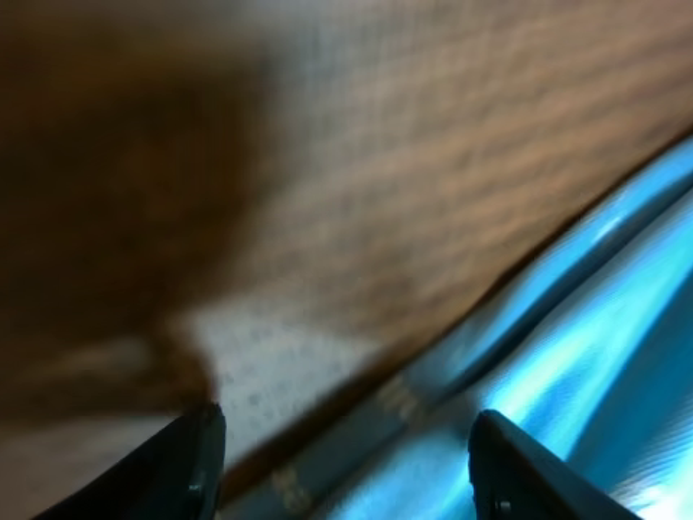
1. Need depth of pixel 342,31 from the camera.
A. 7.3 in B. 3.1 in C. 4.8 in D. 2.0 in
B. 3.1 in
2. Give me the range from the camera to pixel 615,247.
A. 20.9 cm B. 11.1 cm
B. 11.1 cm
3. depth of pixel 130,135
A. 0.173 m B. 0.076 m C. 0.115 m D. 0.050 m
B. 0.076 m
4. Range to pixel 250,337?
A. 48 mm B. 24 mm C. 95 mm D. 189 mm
C. 95 mm
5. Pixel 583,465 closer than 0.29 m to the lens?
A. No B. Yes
B. Yes
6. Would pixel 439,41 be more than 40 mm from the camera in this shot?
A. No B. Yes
B. Yes
